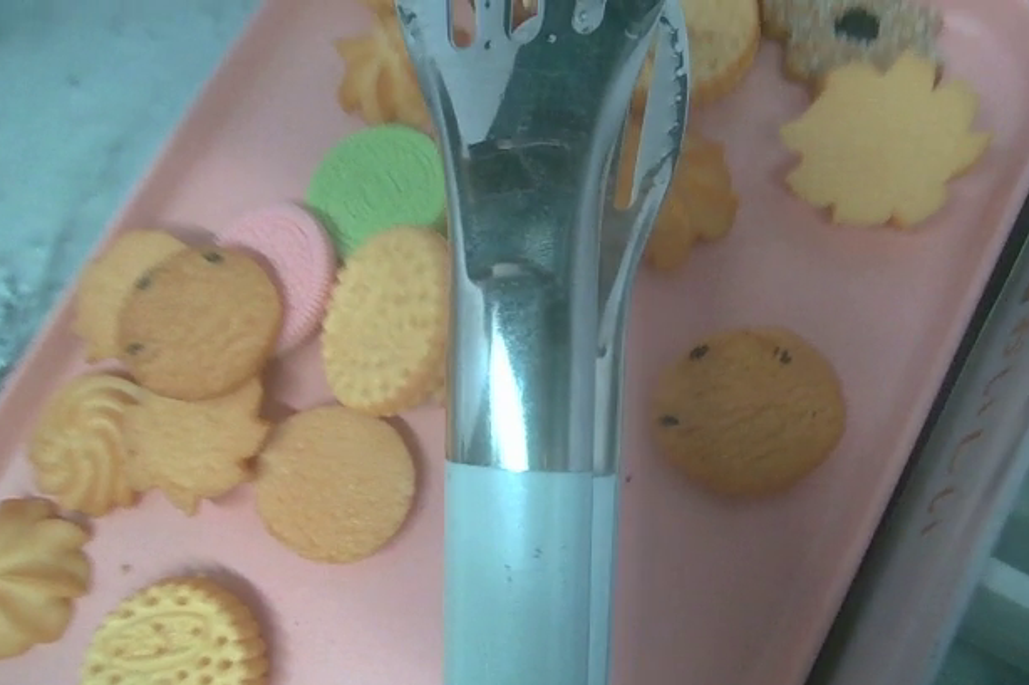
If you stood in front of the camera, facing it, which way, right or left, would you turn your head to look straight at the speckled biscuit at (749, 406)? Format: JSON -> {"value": "left"}
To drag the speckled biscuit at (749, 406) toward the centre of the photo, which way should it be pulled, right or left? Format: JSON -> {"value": "left"}
